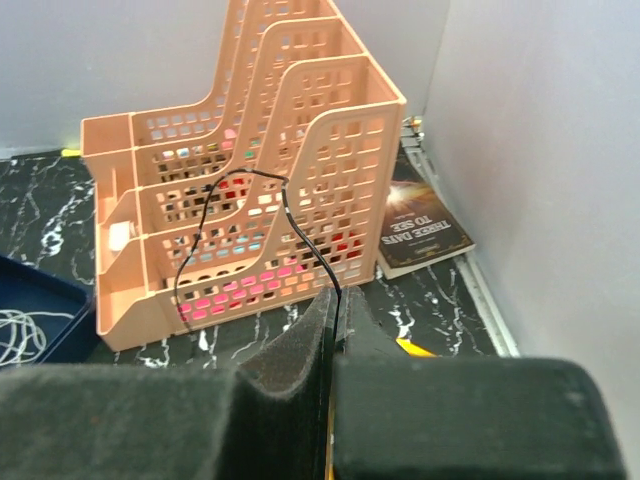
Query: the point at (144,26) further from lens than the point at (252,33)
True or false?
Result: true
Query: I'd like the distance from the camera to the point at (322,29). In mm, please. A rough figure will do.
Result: 466 mm
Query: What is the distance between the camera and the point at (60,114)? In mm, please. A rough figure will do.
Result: 700 mm
